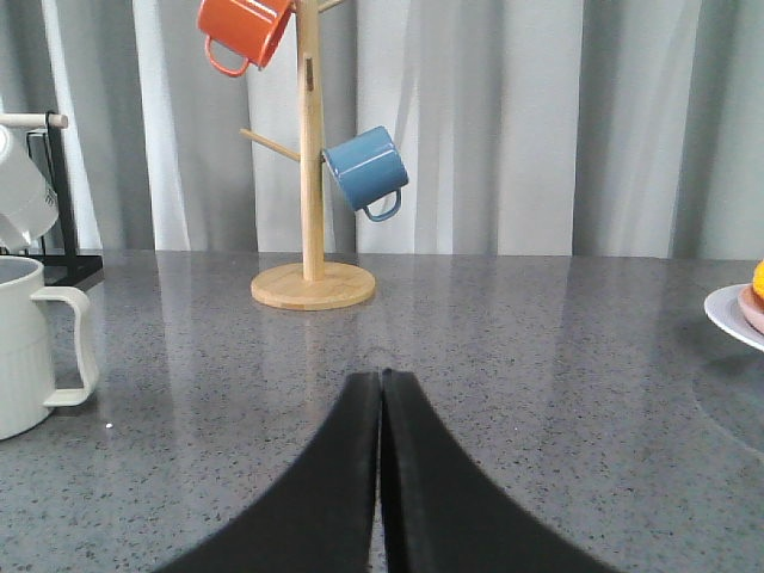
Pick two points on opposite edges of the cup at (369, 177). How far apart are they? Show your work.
Physical size ≈ 6.5 cm
Endpoints: (343, 191), (401, 161)
Size in the image = √((401 − 343)² + (191 − 161)²) = 65 px
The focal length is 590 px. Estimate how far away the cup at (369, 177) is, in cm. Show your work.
Distance = focal length × physical size ÷ size in the image = 590 × 6.5 ÷ 65 = 59.0 cm
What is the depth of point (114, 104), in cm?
75.6
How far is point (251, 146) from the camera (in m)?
0.77
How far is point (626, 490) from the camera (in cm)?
32.0
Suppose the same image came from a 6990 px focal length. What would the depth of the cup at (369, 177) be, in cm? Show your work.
Distance = focal length × physical size ÷ size in the image = 6990 × 6.5 ÷ 65 = 699.0 cm
